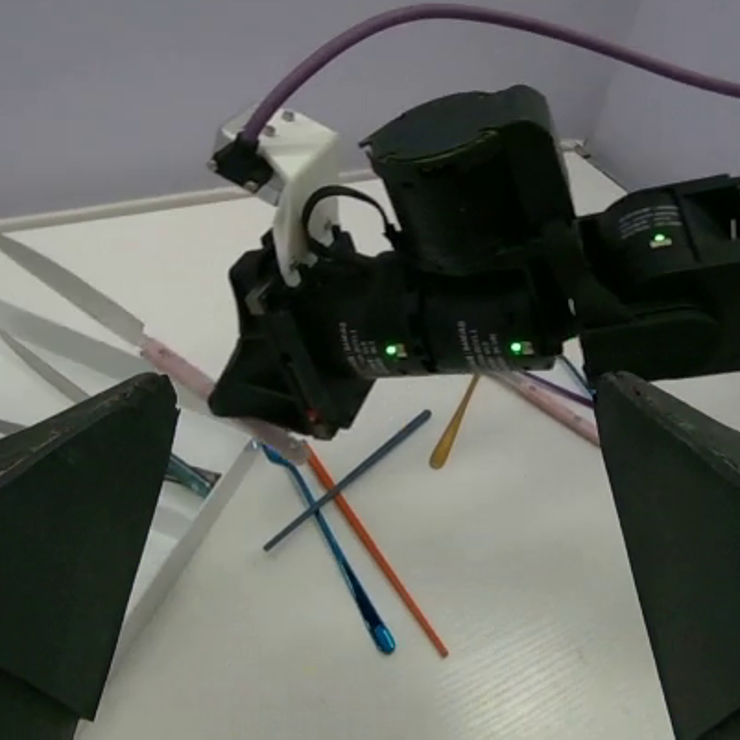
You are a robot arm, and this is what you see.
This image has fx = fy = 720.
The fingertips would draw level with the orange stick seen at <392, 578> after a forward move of 8 centimetres.
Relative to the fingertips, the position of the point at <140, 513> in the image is lower.
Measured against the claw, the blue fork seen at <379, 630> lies left.
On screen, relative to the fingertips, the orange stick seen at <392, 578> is lower.
